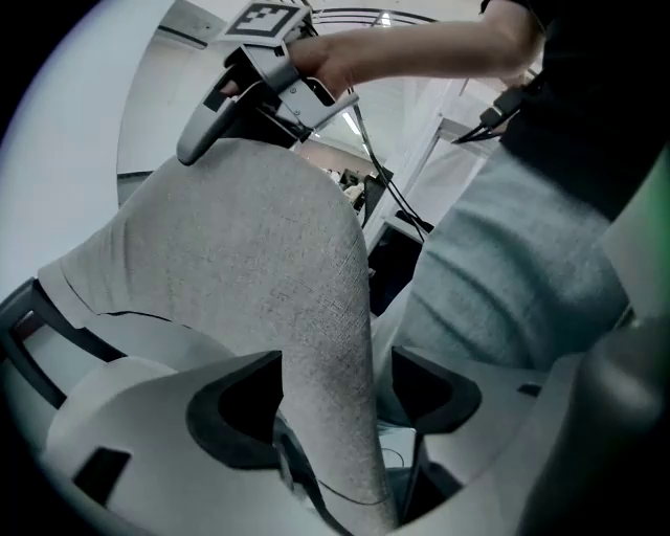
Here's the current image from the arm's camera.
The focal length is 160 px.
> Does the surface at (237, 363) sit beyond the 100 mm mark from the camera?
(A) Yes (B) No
B
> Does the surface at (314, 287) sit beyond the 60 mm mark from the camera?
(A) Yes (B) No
A
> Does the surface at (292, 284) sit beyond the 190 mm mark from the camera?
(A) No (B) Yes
A
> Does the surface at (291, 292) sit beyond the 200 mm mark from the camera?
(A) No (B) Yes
A
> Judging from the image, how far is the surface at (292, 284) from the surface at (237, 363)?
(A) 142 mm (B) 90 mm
B
